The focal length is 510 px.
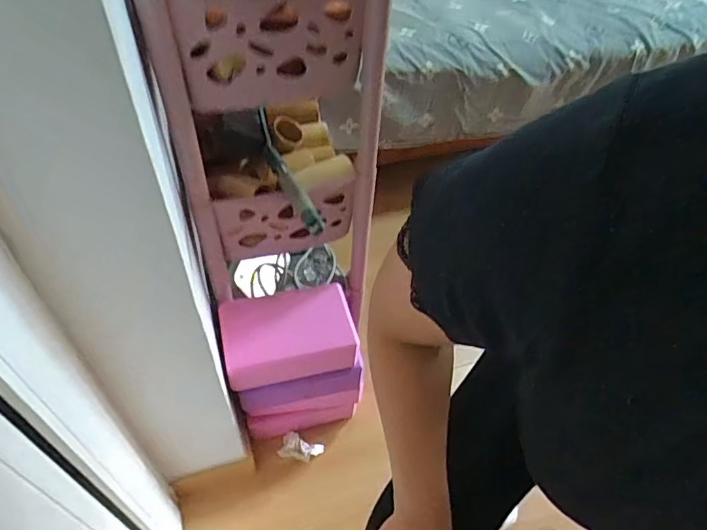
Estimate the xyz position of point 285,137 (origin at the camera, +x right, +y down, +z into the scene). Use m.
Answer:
(-0.115, -0.217, 0.860)

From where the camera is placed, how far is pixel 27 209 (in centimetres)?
54.7

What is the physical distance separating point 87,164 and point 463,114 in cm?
100.4

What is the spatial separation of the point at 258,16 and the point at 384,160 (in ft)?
2.64

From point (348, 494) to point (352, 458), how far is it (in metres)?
0.07

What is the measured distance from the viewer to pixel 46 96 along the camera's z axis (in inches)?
19.06

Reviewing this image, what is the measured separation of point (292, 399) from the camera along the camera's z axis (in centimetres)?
94.8

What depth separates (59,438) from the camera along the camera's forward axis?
475 mm

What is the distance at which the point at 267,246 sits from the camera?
865mm

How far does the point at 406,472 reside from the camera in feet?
1.59

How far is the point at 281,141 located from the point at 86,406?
0.51 m

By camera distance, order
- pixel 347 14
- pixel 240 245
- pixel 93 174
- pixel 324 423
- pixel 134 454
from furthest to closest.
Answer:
pixel 324 423, pixel 240 245, pixel 134 454, pixel 347 14, pixel 93 174

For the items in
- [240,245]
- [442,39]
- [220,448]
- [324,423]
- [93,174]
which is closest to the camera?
[93,174]

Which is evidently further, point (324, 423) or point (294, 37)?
point (324, 423)

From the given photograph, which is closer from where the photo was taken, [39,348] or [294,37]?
[39,348]

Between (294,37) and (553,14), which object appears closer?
(294,37)

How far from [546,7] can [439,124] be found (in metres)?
0.44

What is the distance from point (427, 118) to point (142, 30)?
0.86 m

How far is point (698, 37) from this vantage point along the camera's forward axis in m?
1.34

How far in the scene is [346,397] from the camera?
3.284 feet

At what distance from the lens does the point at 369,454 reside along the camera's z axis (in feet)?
3.39

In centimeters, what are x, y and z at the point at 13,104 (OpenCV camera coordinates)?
(-32.3, -15.2, 48.0)

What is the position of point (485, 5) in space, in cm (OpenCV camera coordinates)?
(35.2, -69.3, 135.3)
